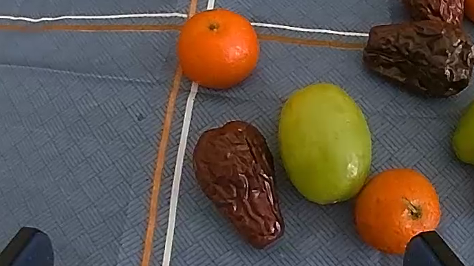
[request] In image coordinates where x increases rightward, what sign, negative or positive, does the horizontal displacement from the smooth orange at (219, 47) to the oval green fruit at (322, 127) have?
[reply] Positive
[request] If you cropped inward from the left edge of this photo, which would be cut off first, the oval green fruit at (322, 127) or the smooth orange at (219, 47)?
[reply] The smooth orange
